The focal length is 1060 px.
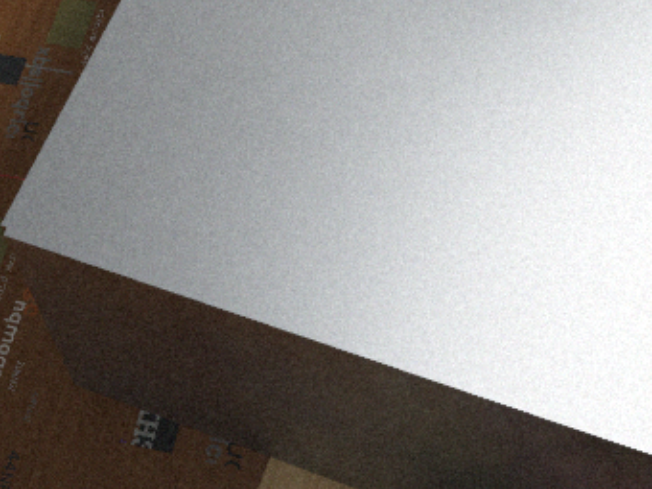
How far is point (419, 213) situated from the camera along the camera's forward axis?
46.2 centimetres

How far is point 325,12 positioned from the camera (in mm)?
510

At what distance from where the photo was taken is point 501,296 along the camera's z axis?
446 mm

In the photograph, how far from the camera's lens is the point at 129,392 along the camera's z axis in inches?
23.32

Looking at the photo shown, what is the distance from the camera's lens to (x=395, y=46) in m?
0.502

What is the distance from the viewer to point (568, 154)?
1.570 feet

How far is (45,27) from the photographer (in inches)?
29.13

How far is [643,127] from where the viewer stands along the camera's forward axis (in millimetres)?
487
